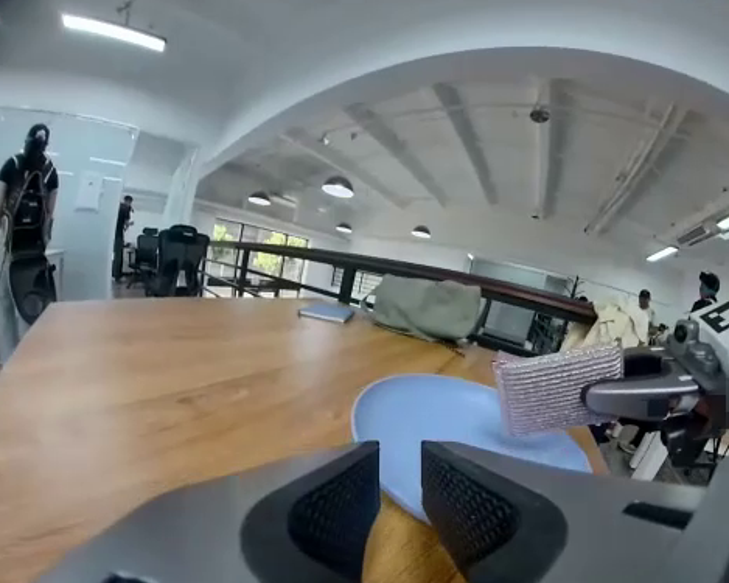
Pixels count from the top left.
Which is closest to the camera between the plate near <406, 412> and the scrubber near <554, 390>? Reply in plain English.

Of the plate near <406, 412> and the scrubber near <554, 390>, the shallower in depth is the scrubber.

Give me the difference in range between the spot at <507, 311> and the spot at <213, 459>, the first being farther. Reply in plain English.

The range offset of the spot at <507, 311> beyond the spot at <213, 459> is 14.0ft.

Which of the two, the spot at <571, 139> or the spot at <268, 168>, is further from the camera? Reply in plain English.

Of the spot at <571, 139> and the spot at <268, 168>, the more distant from the viewpoint is the spot at <268, 168>.

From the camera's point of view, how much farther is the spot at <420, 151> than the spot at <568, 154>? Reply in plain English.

The offset in depth of the spot at <420, 151> relative to the spot at <568, 154> is 4.9ft.

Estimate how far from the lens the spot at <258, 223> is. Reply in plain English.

The camera is separated from the spot at <258, 223> by 18.6ft.

